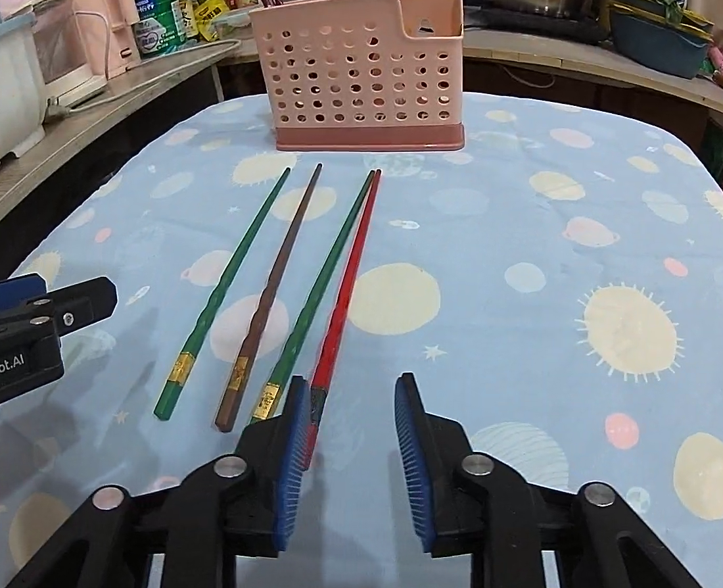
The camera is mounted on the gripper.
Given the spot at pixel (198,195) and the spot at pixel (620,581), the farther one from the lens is the spot at pixel (198,195).
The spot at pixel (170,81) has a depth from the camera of 0.488 m.
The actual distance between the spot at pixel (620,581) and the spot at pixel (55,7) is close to 0.876 m.
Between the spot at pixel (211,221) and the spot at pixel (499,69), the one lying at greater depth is the spot at pixel (499,69).
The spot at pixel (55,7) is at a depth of 0.420 m.
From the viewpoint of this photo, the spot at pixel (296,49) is 0.308 m away.
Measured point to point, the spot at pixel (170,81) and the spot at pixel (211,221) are 0.349 m apart.
